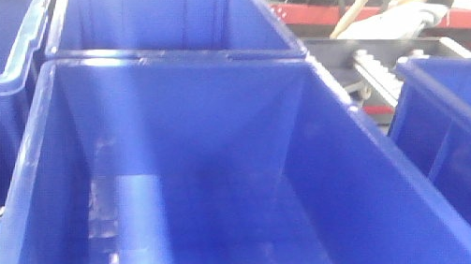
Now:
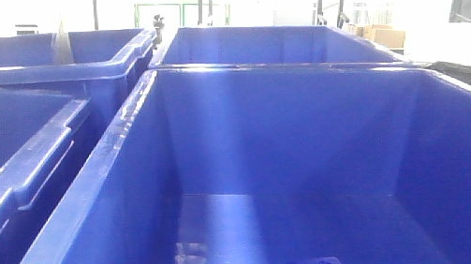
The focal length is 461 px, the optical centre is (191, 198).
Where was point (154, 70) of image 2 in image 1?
[53, 63]
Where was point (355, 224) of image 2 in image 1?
[248, 205]
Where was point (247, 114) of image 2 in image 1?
[150, 105]
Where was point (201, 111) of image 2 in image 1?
[105, 103]
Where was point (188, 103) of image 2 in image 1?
[91, 95]
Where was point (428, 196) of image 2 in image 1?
[308, 181]
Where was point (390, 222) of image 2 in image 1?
[277, 201]
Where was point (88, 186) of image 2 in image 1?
out of view
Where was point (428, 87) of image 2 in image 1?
[312, 81]
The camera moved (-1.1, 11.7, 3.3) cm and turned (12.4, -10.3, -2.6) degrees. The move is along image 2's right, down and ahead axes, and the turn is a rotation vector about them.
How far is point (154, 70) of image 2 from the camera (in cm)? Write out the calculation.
In image 1: (53, 63)
Lens distortion: small
Corrected for the turn = (53, 63) rotated by (-12.4, 10.3, 2.6) degrees = (147, 166)
Disparity in y = 166 - 70 = 96 px
Pixels from centre = 166 - 198 = -32 px
Depth = (focal length · move down - pixels from centre · move ahead) / disparity = (461 · 11.7 - (-32) · 3.3) / 96 = (5393.7 - (-105.6)) / 96 = 5499.3 / 96 = 57.3 cm
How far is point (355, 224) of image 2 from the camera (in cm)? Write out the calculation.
In image 1: (248, 205)
Lens distortion: small
Corrected for the turn = (248, 205) rotated by (-12.4, 10.3, 2.6) degrees = (335, 314)
Disparity in y = 314 - 224 = 90 px
Pixels from centre = 314 - 198 = 116 px
Depth = (focal length · move down - pixels from centre · move ahead) / disparity = (461 · 11.7 - 116 · 3.3) / 90 = (5393.7 - 382.8) / 90 = 5010.9 / 90 = 55.7 cm
